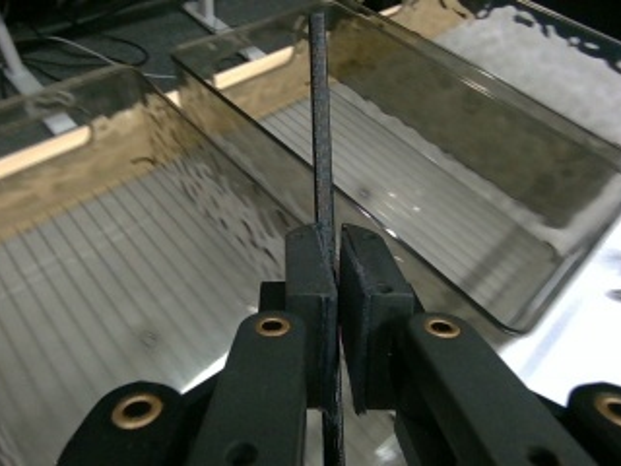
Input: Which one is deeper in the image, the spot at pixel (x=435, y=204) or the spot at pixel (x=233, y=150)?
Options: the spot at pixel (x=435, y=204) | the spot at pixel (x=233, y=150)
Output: the spot at pixel (x=435, y=204)
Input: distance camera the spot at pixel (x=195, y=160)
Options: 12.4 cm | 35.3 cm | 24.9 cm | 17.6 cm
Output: 24.9 cm
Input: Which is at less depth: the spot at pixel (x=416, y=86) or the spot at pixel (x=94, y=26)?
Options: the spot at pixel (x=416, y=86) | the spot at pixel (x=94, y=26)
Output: the spot at pixel (x=416, y=86)
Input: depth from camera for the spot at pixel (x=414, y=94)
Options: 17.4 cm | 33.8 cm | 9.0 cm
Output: 33.8 cm
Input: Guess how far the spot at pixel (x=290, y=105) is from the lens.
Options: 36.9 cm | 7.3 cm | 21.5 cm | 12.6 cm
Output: 36.9 cm
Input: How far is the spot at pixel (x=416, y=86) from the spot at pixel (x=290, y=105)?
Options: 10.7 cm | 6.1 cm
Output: 10.7 cm
